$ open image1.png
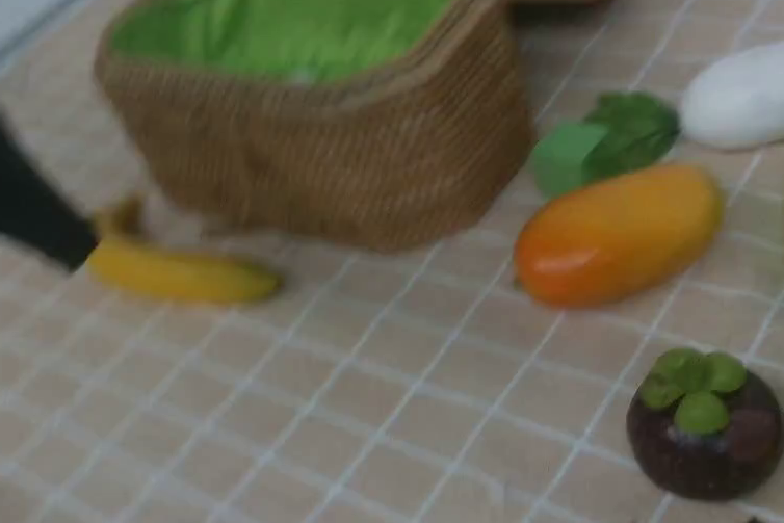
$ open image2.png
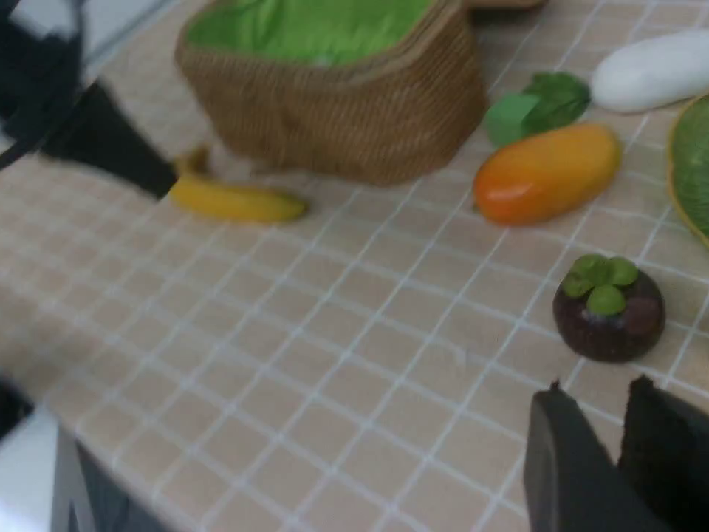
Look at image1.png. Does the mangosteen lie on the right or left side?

Right

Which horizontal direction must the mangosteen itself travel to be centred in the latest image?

Left

